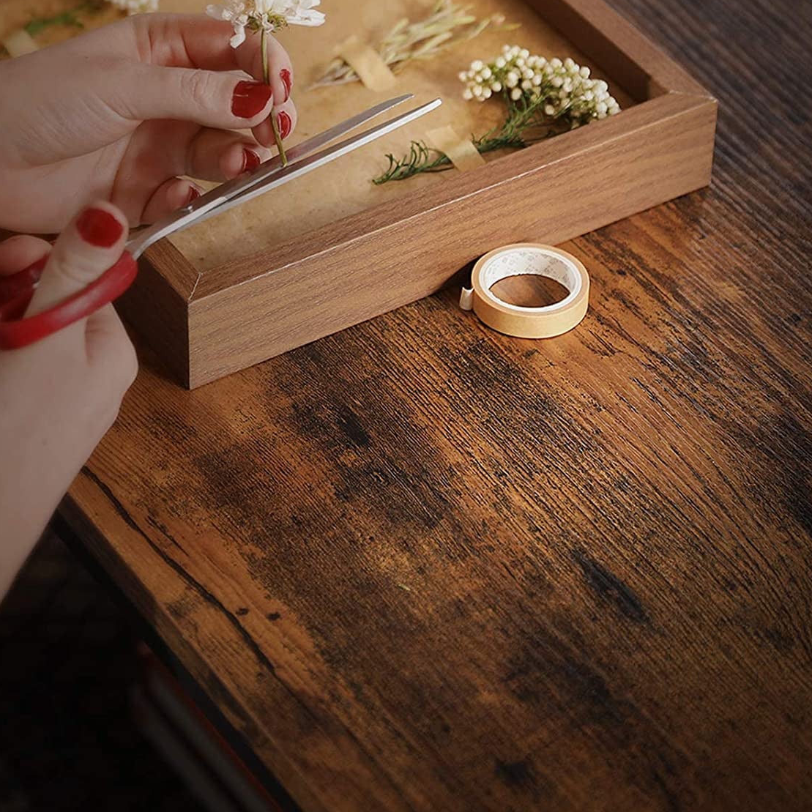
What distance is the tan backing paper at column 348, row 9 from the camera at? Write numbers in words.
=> nine hundred ninety-two millimetres
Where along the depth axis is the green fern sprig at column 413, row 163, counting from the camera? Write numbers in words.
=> nine hundred five millimetres
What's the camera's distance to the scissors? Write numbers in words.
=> eight hundred forty-four millimetres
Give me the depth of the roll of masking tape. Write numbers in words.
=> eight hundred seventy millimetres
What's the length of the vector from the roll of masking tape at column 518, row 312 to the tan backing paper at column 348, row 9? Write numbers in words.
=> two hundred millimetres
